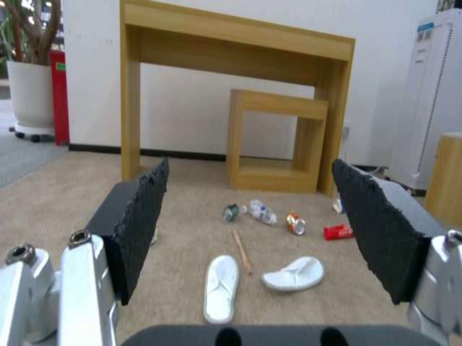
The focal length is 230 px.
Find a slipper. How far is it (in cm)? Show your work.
Position in the image: (222, 279)
Edges: (205, 287), (235, 291)
Span in the image = sqrt((235 - 205)**2 + (291 - 287)**2) = 30 px
True span ~ 9.4 cm
Distance from the camera = focal length * true span / span in the image = 230 * 9.4 / 30 = 72.1 cm
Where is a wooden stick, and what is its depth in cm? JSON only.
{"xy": [246, 262], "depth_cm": 84.2}
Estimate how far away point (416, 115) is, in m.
1.755
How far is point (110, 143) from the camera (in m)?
1.836
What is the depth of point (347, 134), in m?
2.191
